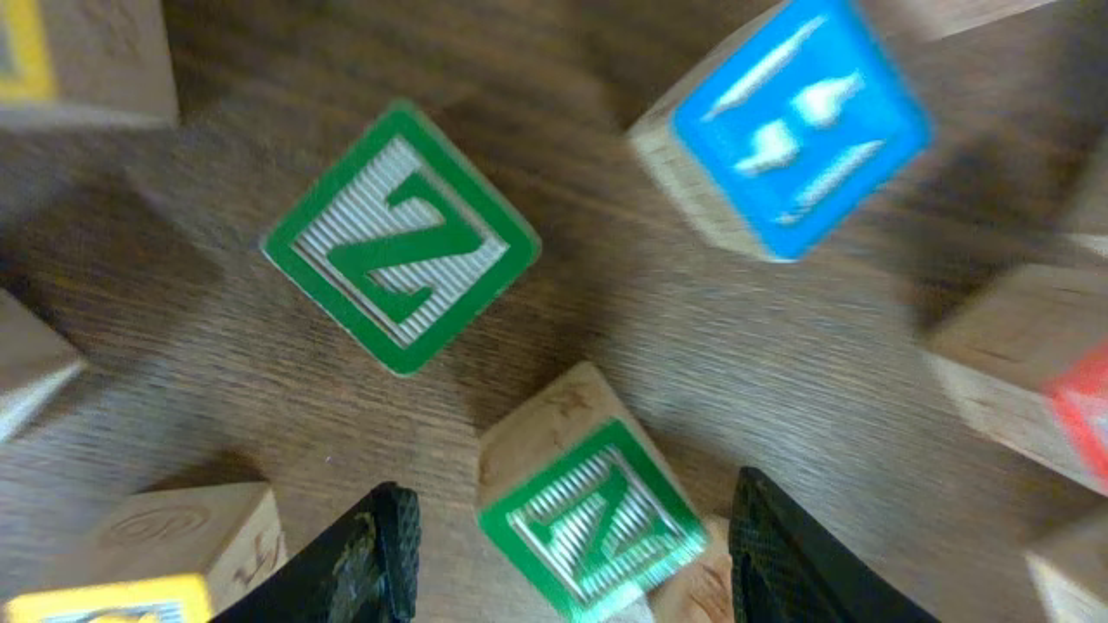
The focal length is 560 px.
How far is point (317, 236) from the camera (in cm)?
8.2
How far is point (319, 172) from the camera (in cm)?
10.8
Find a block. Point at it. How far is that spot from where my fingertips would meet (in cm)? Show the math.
Where the fingertips would meet: pixel (549, 511), depth: about 9.5 cm
Block: pixel (402, 243), depth: about 8.3 cm
Forward = object depth - fingertip depth = 8.3 - 9.5 = -1.2 cm
Right of the fingertips: about -2.2 cm
Down from the fingertips: about -4.4 cm
Total distance = sqrt(forward^2 + right^2 + down^2) = sqrt((-1.2)^2 + (-2.2)^2 + (-4.4)^2) = 5.1 cm
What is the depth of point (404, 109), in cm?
7.9
